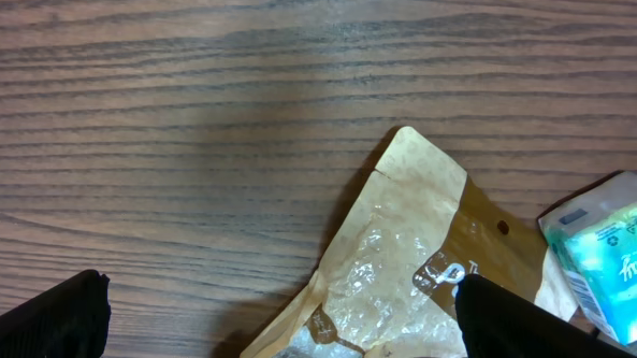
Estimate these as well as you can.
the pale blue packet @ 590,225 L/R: right
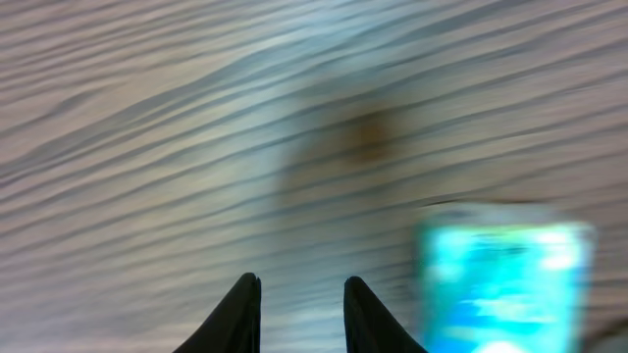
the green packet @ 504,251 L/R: right
